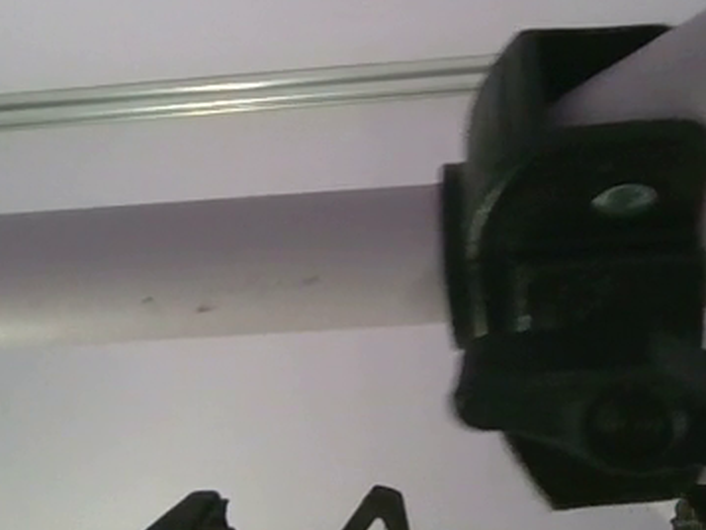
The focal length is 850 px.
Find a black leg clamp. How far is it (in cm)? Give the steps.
Location: (623, 408)
Endpoints: (506, 48), (663, 498)
Size in the image = sqrt((663 - 506)**2 + (498 - 48)**2) = 477 px
True size ~ 5.1 cm
Distance from the camera = focal length * true size / size in the image = 850 * 5.1 / 477 = 9.1 cm
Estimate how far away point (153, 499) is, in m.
0.779
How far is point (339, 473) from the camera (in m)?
0.773
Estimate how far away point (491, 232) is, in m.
0.091
